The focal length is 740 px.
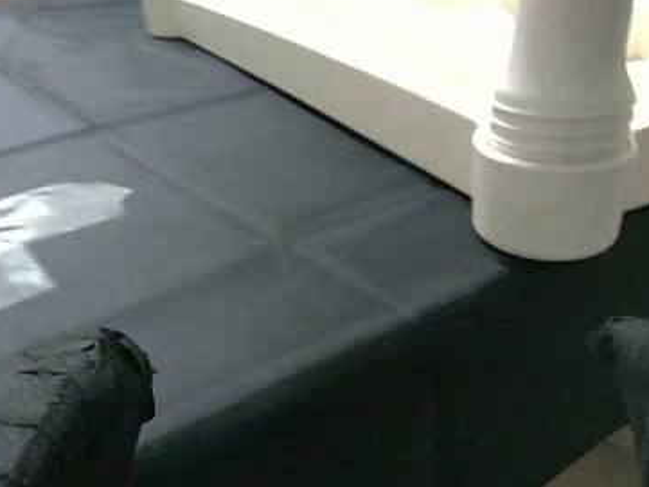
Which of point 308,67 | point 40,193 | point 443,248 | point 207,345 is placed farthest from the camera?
point 308,67

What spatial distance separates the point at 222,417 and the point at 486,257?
0.408 feet

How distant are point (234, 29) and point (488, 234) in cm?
32.0

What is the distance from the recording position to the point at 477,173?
0.278 metres

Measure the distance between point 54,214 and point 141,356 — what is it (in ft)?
0.835

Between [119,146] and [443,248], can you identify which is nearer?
[443,248]

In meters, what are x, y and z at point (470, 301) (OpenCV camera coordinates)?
(0.052, 0.021, 0.258)

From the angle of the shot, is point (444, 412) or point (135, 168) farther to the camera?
point (135, 168)

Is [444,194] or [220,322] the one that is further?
[444,194]

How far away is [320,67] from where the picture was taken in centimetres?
42.4

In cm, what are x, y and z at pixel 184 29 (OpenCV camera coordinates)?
(-11.8, -18.1, 63.5)

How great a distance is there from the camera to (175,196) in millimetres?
344

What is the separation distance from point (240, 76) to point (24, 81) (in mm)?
160

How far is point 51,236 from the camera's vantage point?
1.023ft

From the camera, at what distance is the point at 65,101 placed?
0.490m

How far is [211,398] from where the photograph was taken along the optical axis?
0.692ft

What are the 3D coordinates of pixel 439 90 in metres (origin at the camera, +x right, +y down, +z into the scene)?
(0.054, -0.071, 0.343)

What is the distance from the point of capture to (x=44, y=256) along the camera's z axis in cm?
29.7

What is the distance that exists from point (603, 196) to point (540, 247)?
28mm

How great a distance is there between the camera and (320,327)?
242 mm

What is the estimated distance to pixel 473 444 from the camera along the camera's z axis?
0.892 ft

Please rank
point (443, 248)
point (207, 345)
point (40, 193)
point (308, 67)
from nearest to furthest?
point (207, 345) < point (443, 248) < point (40, 193) < point (308, 67)

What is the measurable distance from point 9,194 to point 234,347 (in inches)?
7.12
